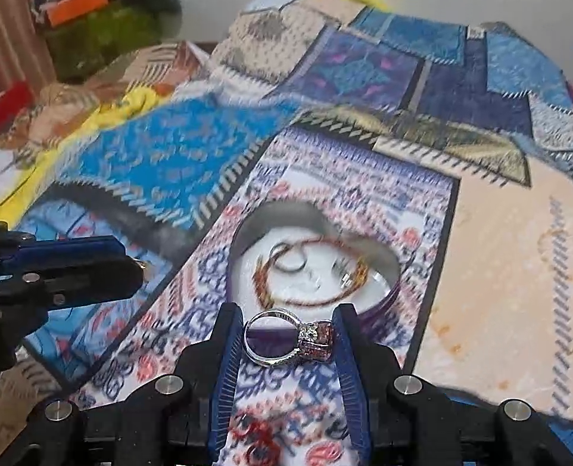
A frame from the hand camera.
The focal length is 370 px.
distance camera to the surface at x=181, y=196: 29.4 cm.
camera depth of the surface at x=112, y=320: 22.2 cm.
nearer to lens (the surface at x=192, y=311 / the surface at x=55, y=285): The surface at x=55, y=285.
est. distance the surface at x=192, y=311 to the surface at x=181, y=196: 11.6 cm.
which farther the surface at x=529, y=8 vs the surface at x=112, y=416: The surface at x=529, y=8.
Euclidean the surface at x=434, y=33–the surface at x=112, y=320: 82.6 cm.
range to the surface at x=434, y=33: 69.3 cm.
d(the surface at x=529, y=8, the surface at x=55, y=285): 156.1 cm.
